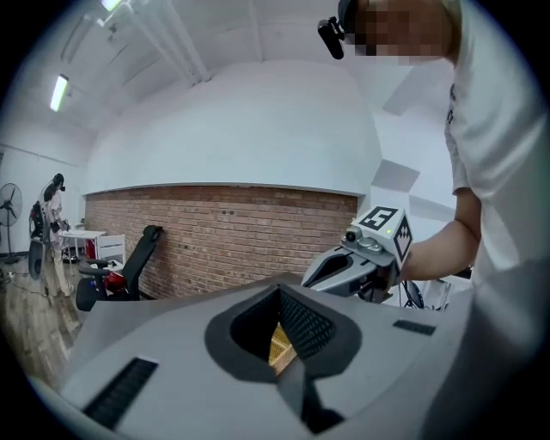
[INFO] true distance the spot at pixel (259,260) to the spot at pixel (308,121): 1.265 m.
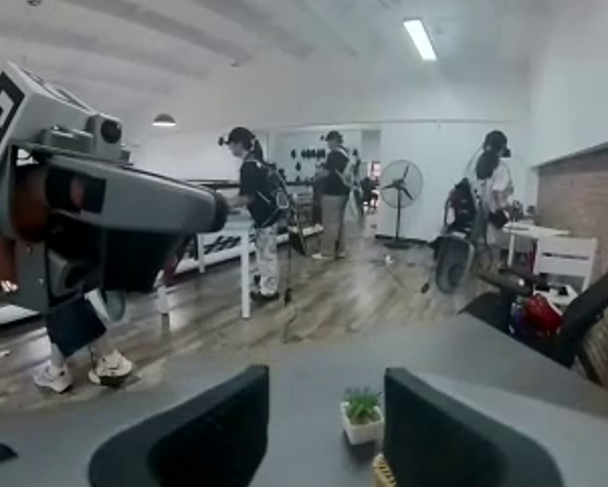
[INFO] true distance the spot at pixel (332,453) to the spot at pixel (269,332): 1.982 m.
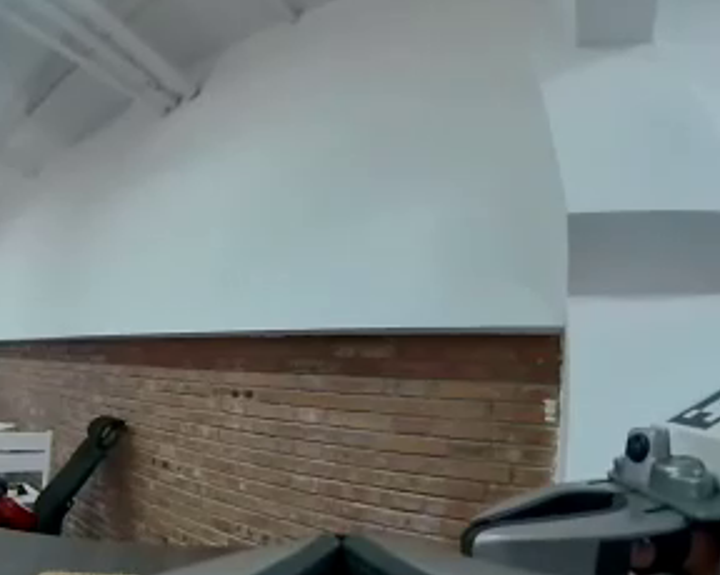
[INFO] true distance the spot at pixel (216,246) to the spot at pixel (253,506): 1.057 m.
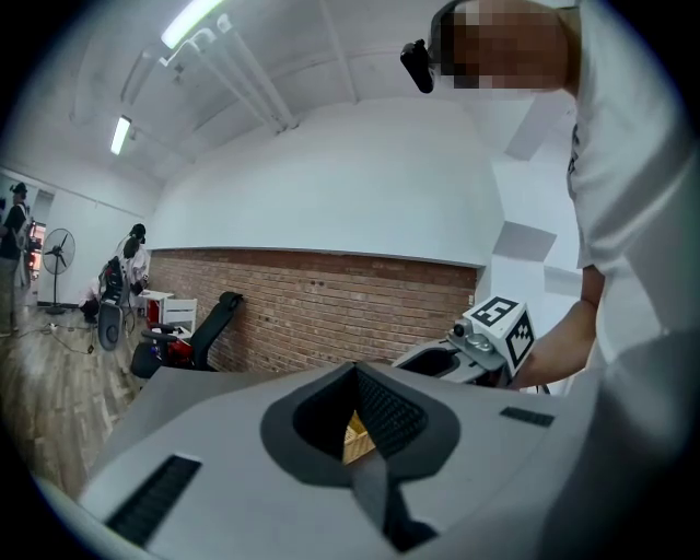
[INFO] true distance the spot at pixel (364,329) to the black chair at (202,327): 1.468 m.
